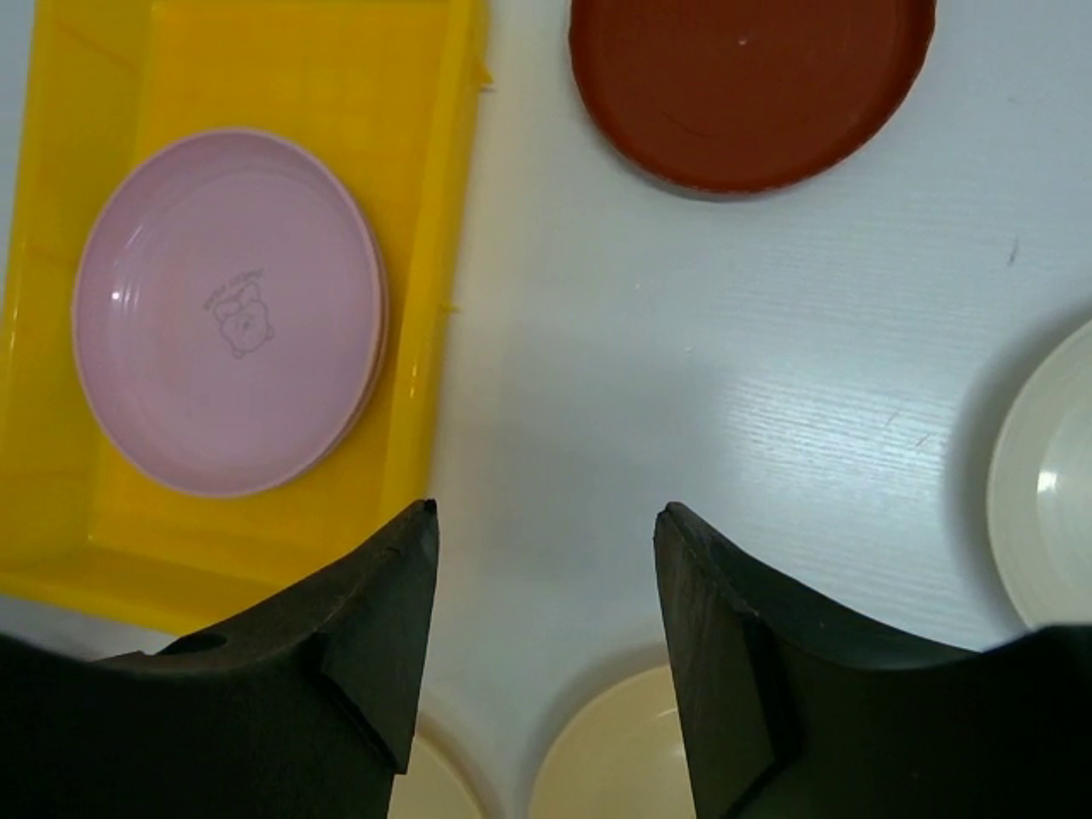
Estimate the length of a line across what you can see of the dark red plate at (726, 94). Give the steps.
Physical size: about 15.6 cm
Edge pixels: (582, 96), (905, 96)
Apparent size = 905 - 582 = 323 px
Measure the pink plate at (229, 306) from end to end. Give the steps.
Physical size: about 19.5 cm
Edge pixels: (229, 130), (229, 495)
Apparent size = 495 - 130 = 365 px
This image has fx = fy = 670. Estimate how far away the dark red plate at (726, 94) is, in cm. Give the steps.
Distance = focal length * physical size / apparent size = 670 * 15.6 / 323 = 32.4 cm
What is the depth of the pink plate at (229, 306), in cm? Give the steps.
Distance = focal length * physical size / apparent size = 670 * 19.5 / 365 = 35.8 cm
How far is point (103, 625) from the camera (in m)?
0.408
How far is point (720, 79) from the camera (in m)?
0.338
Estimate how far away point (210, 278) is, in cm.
38.3
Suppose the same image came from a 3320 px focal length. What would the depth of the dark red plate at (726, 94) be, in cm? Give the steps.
Distance = focal length * physical size / apparent size = 3320 * 15.6 / 323 = 160.3 cm
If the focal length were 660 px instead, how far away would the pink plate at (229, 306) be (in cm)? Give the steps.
Distance = focal length * physical size / apparent size = 660 * 19.5 / 365 = 35.3 cm
